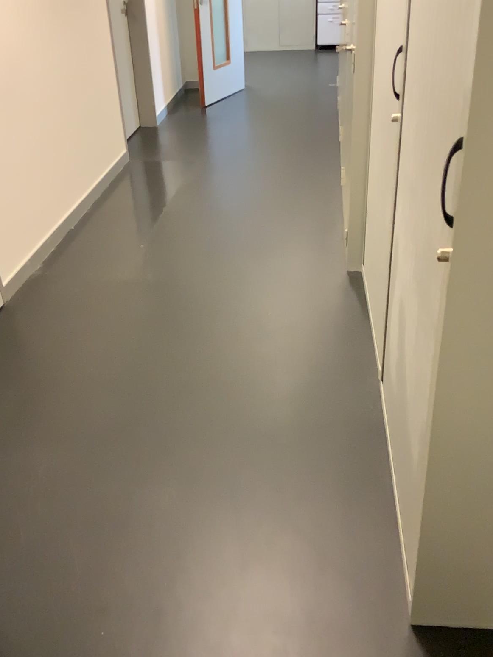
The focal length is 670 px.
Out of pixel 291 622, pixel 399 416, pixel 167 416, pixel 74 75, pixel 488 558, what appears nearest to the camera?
pixel 488 558

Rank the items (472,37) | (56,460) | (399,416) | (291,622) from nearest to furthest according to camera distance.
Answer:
(472,37) → (291,622) → (399,416) → (56,460)

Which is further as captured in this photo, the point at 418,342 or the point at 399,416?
the point at 399,416

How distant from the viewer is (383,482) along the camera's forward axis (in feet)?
6.72

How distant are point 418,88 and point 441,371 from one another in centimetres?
78

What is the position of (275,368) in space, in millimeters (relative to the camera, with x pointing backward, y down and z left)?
(-2624, 155, -113)

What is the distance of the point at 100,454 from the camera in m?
2.22

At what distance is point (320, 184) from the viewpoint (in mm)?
4582

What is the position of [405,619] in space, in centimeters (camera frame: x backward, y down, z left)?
(-164, 71, -39)

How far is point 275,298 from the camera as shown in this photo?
3.14m

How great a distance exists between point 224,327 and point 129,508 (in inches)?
43.2

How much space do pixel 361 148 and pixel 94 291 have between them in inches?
55.9

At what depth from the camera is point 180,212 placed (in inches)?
163

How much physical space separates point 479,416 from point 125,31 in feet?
15.0

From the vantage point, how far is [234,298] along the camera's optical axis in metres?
3.16

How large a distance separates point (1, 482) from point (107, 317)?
108cm

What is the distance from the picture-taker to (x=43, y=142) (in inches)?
142

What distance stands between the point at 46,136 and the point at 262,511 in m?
2.56

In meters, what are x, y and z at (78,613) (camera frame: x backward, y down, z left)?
(-1.69, 0.72, 0.42)

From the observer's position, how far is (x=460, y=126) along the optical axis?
108 centimetres

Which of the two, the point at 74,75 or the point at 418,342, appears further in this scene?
the point at 74,75

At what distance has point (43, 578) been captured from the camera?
1787 mm

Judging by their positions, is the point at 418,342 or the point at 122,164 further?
the point at 122,164
